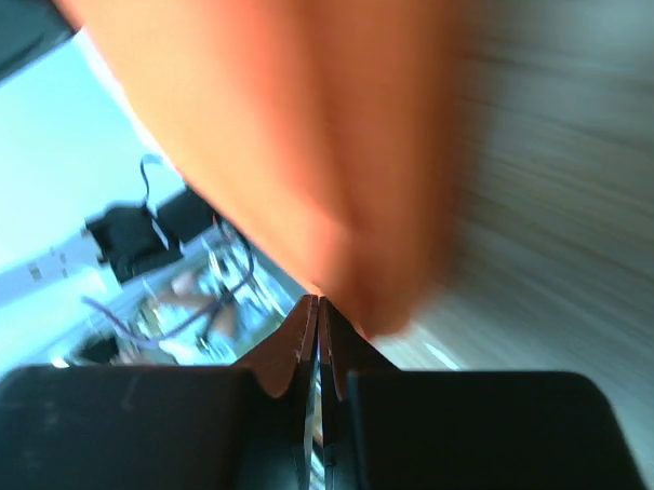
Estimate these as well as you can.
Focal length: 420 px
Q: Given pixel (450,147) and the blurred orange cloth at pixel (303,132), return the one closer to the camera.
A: Pixel (450,147).
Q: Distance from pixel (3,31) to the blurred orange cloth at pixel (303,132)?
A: 14.9 cm.
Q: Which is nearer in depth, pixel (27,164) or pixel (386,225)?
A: Pixel (386,225).
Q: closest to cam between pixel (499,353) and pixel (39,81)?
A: Pixel (499,353).
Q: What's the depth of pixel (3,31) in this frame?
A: 16.0 cm.
